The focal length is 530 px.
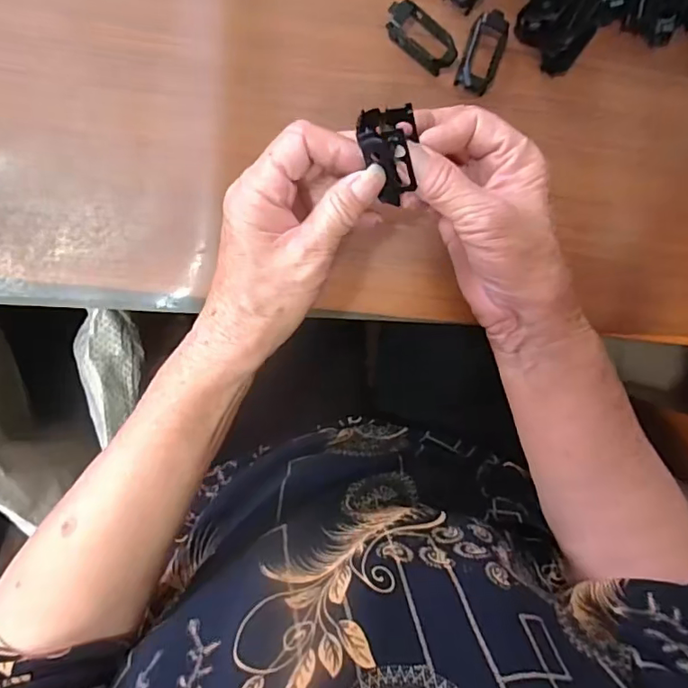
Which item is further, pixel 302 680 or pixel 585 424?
pixel 585 424

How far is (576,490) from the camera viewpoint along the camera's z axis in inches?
12.44

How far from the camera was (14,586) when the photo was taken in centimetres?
26.7

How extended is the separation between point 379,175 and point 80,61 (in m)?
0.20

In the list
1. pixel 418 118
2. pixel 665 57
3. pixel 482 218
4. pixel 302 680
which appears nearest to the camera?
pixel 302 680

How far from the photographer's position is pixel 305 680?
227mm

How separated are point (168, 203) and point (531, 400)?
0.815 ft

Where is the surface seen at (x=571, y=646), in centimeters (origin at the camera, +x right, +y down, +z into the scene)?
(11.2, 14.8, 27.4)

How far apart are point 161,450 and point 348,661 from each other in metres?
0.13

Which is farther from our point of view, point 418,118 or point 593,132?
point 593,132

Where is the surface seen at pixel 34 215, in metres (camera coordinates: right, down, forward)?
(-0.190, -0.080, 0.315)

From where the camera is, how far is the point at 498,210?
252mm

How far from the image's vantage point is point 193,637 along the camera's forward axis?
0.879 ft

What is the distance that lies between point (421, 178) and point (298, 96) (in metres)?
0.13

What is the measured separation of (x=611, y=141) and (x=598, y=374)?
0.19 m

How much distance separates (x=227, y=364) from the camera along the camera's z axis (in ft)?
0.86

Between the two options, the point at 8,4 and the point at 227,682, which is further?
the point at 8,4

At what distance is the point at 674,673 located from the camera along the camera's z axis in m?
0.26

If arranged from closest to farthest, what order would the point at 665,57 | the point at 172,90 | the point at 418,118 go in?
the point at 418,118 < the point at 172,90 < the point at 665,57

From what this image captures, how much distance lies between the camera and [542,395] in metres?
0.30

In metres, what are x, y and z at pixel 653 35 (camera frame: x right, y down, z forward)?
(0.210, -0.211, 0.356)

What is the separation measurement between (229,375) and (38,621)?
0.15 m

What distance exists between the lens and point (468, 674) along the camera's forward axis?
241 mm
